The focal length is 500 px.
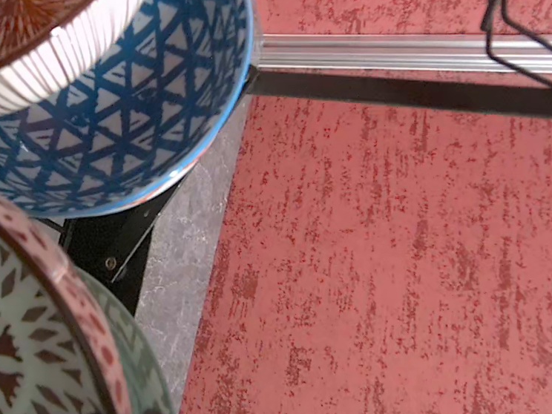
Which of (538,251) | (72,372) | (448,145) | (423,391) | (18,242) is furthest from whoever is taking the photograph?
(448,145)

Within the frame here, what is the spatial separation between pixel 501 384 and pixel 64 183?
563 mm

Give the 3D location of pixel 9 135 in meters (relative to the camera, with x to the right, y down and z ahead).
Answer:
(-0.102, -0.026, 0.174)

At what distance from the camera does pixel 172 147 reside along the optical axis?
0.154m

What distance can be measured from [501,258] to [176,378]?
38.1 centimetres

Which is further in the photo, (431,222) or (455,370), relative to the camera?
(431,222)

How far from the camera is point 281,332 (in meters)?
0.651

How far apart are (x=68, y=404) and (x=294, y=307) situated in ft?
1.816

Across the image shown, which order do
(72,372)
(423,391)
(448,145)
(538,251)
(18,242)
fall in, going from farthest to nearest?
1. (448,145)
2. (538,251)
3. (423,391)
4. (72,372)
5. (18,242)

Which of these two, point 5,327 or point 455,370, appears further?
point 455,370

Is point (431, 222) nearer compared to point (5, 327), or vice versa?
point (5, 327)

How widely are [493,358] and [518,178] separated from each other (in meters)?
0.200

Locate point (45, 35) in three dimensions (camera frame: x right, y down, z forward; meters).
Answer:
(-0.040, -0.029, 0.080)

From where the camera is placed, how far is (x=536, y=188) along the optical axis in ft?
2.284

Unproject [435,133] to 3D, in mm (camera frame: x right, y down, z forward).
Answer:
(188, -92, 734)

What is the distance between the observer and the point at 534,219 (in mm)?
682

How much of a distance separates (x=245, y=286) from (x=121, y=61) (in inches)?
20.21

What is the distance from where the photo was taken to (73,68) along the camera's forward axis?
9.9cm

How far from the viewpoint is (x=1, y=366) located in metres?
0.120

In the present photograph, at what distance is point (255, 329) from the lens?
65.3cm

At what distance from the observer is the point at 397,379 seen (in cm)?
62.4

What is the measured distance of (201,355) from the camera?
0.646 m

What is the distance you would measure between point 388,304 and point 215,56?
53.0 cm
